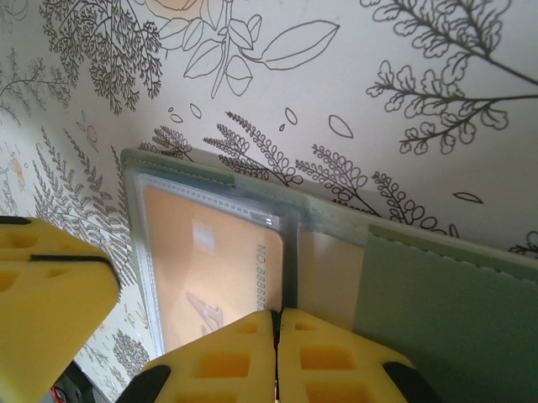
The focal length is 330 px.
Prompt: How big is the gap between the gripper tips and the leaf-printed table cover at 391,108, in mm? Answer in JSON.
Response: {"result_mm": 65}

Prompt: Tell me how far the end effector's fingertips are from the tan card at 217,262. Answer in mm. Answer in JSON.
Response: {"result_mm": 28}

